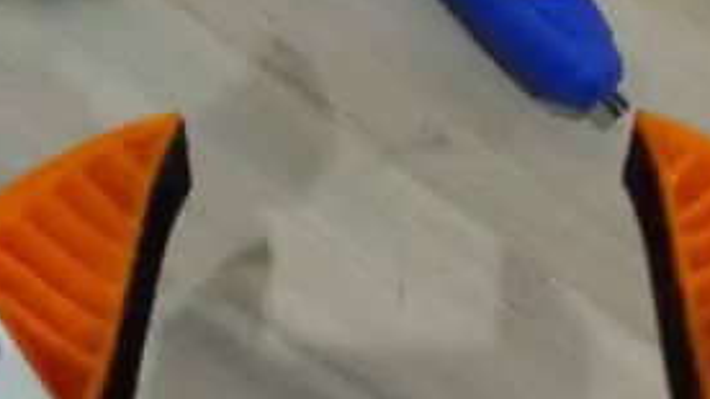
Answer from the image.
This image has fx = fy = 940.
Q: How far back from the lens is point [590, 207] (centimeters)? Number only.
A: 43.1
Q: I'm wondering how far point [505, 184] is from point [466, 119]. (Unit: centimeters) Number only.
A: 3.4
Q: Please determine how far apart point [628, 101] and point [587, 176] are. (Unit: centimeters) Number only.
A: 4.2
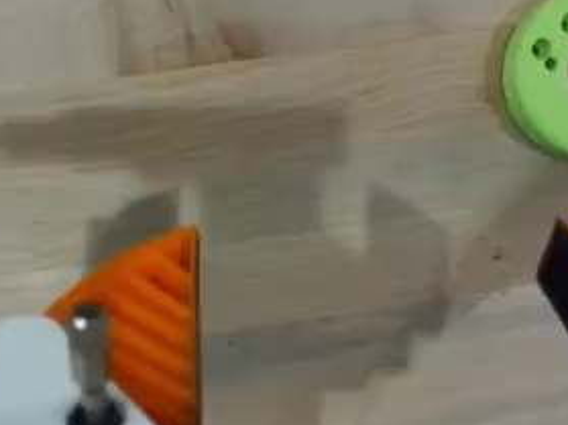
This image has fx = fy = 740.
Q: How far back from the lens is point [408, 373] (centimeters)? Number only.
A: 40.1
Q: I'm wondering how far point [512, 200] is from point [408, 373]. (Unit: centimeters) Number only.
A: 10.8
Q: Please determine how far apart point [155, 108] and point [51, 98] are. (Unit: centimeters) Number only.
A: 5.4
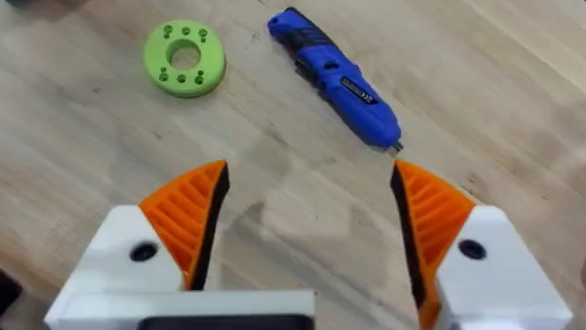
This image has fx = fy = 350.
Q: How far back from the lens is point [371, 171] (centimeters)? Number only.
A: 42.3
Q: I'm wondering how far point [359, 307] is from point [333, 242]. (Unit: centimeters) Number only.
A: 7.8
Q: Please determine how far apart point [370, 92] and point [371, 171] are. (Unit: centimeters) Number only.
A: 9.5
